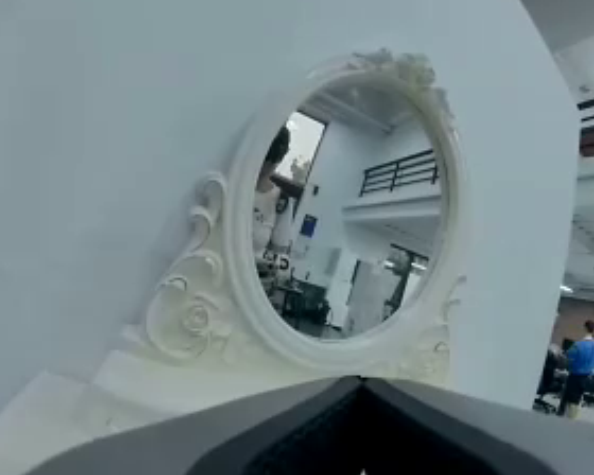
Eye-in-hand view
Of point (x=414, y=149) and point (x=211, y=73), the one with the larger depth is point (x=414, y=149).
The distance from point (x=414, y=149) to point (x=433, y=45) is 29.9 cm.
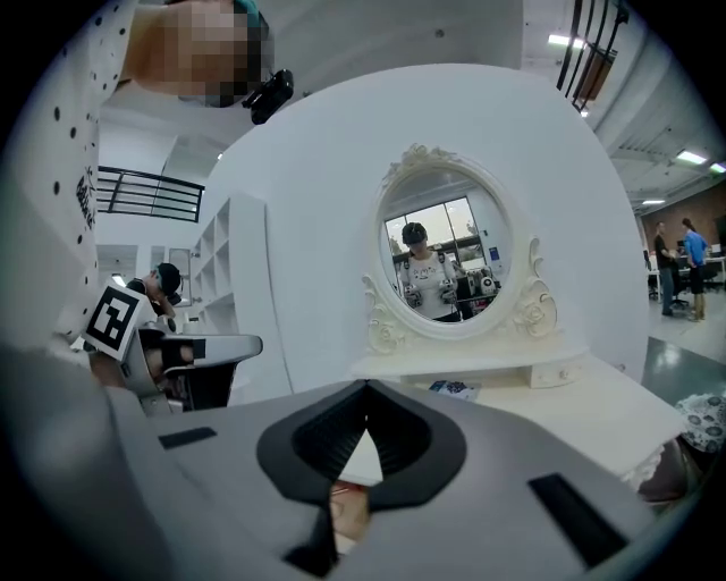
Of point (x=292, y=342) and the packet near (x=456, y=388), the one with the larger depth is point (x=292, y=342).
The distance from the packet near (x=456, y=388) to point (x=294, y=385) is 94.5 cm.
